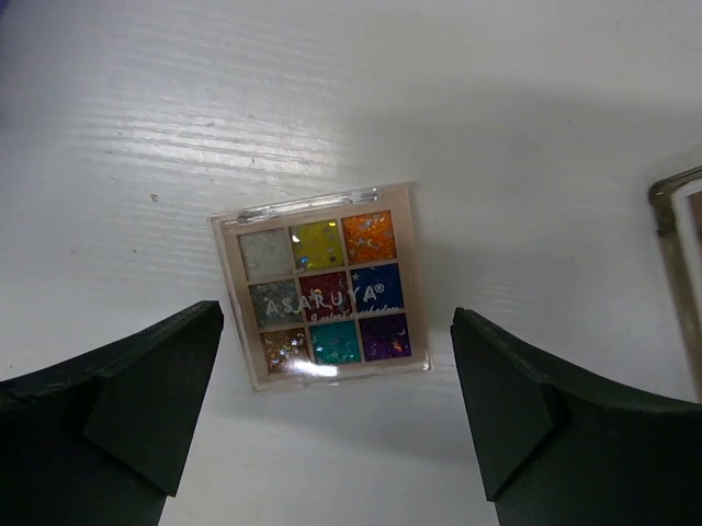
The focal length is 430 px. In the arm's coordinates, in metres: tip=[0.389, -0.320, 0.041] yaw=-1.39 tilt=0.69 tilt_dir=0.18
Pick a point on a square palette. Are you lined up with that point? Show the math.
Square palette: at (321, 285)
Spot straight below the gripper: (335, 304)
Offset right in the image ≈ -0.005 m
Offset up in the image ≈ 0.007 m
Image right, in the arm's axes = (cos(yaw), sin(yaw)) = (cos(-1.39), sin(-1.39)) = (0.180, -0.984)
Image up, in the arm's axes = (-sin(yaw), cos(yaw)) = (0.984, 0.180)
Move = offset right × image right + offset up × image up = -0.005 × (0.180, -0.984) + 0.007 × (0.984, 0.180) = (0.006, 0.006) m
New position = tip + move = (0.389, -0.320) + (0.006, 0.006) = (0.395, -0.314) m
Distance to move = √(0.006² + 0.006²) = 0.008 m
Lined up (within 0.02 m)? 0.008 < 0.02, so yes
